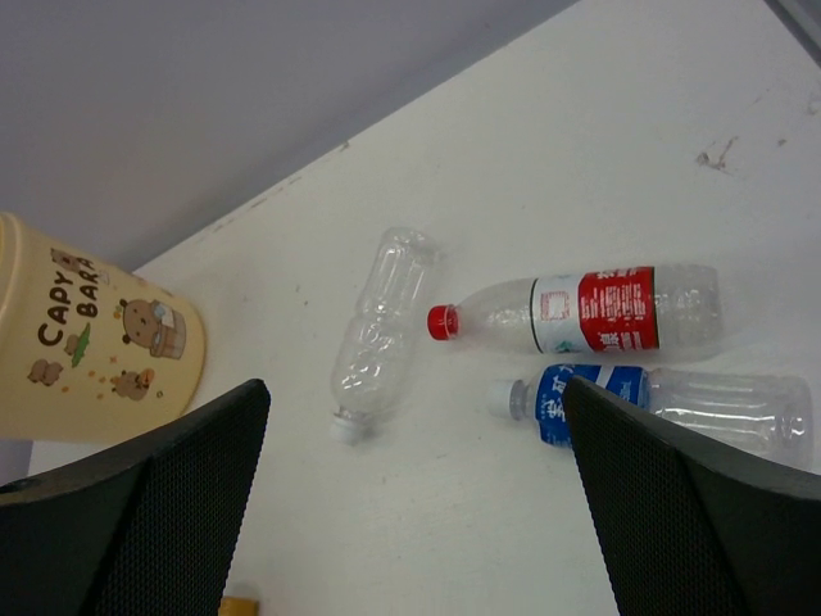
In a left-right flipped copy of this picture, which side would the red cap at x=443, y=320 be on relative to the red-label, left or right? right
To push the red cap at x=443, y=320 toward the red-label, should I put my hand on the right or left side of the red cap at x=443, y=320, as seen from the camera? left
